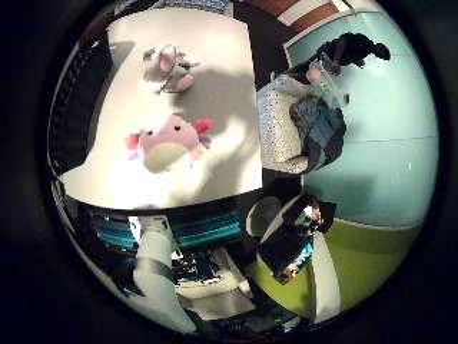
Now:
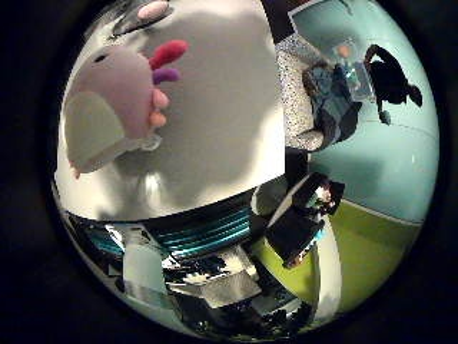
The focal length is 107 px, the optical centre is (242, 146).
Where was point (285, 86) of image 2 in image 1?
[274, 120]
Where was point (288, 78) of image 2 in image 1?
[277, 112]
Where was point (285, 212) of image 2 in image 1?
[276, 230]
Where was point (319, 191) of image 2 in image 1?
[308, 209]
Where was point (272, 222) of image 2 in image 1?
[264, 239]
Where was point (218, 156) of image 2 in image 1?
[221, 172]
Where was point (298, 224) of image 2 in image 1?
[287, 239]
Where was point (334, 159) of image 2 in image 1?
[325, 181]
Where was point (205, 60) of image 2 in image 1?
[217, 122]
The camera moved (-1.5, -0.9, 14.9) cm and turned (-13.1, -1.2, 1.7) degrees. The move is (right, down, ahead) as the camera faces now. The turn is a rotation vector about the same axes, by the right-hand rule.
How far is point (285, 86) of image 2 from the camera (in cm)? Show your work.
Same point in image 1: (274, 120)
Lens distortion: too large to triangulate
Depth by eye ≈ 64.8 cm
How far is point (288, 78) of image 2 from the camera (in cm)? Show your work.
Same point in image 1: (277, 112)
Lens distortion: too large to triangulate
Depth by eye ≈ 62.9 cm
